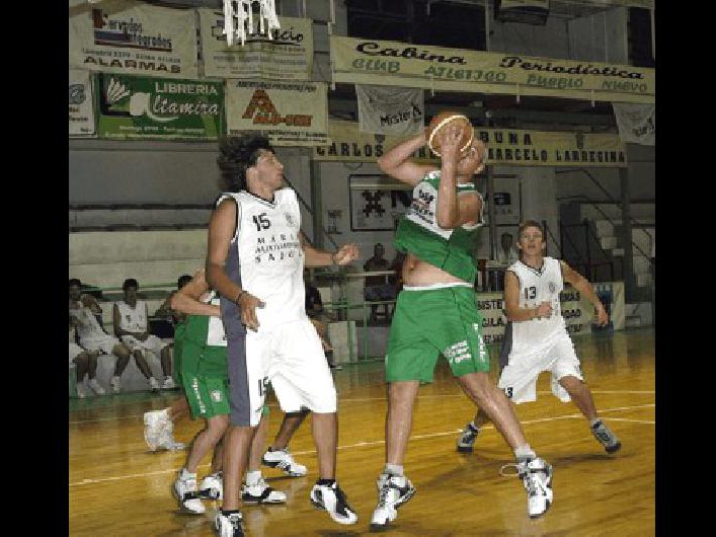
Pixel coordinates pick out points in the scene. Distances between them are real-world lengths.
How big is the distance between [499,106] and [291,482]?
1779 centimetres

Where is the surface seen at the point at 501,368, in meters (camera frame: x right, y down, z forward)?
(1.08, 0.75, 8.19)

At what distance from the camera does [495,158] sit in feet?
71.1

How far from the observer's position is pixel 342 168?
934 inches

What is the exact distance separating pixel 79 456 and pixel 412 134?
11448mm

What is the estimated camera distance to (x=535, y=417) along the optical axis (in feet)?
33.1

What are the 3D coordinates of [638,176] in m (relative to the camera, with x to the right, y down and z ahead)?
(7.52, -2.46, 29.11)

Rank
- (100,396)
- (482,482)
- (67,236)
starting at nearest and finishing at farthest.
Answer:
(67,236)
(482,482)
(100,396)

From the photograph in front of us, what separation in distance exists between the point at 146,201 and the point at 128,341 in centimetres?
612

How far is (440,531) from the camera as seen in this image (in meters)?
5.41

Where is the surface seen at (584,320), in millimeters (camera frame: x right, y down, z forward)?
(4742, 1090, 22699)

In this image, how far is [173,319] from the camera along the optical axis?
50.6ft

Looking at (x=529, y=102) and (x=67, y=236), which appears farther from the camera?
(x=529, y=102)

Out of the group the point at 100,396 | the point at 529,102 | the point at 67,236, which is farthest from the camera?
the point at 529,102

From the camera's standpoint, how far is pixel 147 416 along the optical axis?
909cm

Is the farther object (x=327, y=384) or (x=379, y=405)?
(x=379, y=405)

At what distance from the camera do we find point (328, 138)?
1874cm

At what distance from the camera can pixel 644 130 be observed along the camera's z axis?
23006mm

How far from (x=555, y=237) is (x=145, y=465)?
63.3 ft

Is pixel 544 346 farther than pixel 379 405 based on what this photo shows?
No

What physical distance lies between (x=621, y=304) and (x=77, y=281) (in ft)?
41.7

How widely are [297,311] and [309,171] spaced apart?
16.8 meters

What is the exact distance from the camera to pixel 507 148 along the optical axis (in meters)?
22.1
